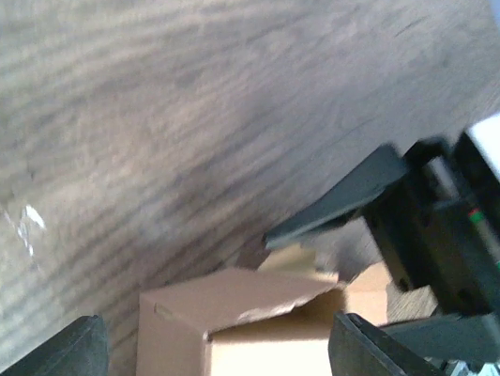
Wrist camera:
(1) Are my finger tips less than 6 cm off from the plain brown cardboard paper box located at 233,339? Reply YES or NO.
Solution: YES
